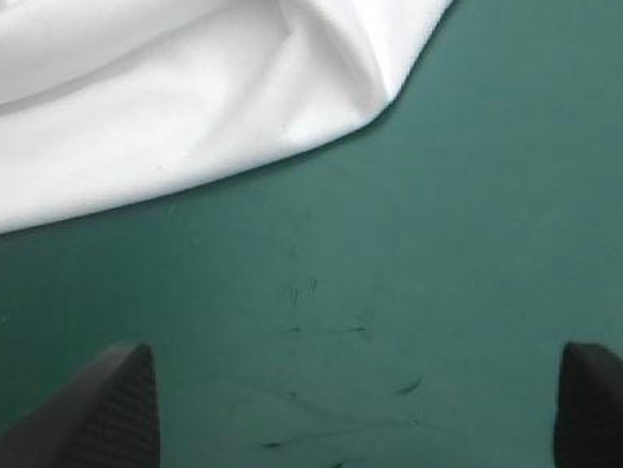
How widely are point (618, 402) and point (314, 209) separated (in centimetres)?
17.8

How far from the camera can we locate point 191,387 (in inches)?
9.83

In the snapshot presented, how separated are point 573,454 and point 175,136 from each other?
0.636 feet

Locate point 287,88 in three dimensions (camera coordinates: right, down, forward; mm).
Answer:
(-8, -51, 277)

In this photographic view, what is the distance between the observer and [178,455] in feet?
0.797

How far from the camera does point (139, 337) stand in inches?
10.09

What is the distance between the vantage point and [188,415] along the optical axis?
0.247 metres

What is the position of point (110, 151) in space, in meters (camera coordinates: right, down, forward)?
(-0.068, -0.028, 0.275)

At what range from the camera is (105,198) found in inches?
10.60

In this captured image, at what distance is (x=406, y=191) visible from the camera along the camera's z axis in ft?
0.889

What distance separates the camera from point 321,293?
0.849ft

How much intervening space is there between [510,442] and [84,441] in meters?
0.172

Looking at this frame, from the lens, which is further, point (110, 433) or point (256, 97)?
point (256, 97)

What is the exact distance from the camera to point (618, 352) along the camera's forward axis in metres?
0.249

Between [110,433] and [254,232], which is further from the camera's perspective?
[254,232]

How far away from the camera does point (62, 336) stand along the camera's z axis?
257mm

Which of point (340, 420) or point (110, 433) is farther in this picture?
point (340, 420)

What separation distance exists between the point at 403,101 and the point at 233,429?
0.126 metres

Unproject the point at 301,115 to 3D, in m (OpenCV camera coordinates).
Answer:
(-0.003, -0.041, 0.276)

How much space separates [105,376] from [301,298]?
15.2 cm

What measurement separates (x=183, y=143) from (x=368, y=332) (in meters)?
0.090
